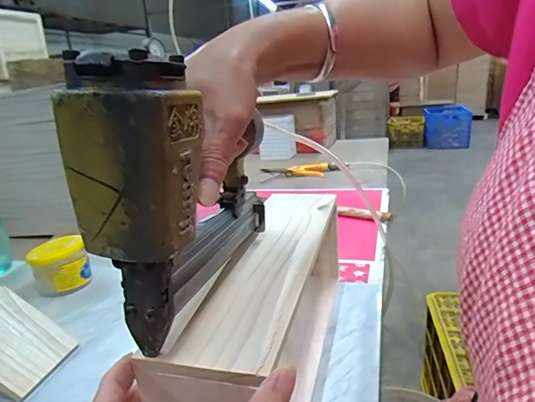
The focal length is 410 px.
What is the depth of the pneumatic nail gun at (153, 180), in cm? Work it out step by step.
Endpoints: (66, 49), (195, 294)
Actual span ≈ 20.0 cm
Span in the image = √((195 − 66)² + (294 − 49)²) = 277 px
Distance = focal length × actual span ÷ span in the image = 410 × 20.0 ÷ 277 = 29.6 cm
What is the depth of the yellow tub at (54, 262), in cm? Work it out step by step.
Endpoints: (33, 275), (88, 256)
Actual span ≈ 8.7 cm
Span in the image = √((88 − 33)² + (275 − 256)²) = 58 px
Distance = focal length × actual span ÷ span in the image = 410 × 8.7 ÷ 58 = 61.5 cm
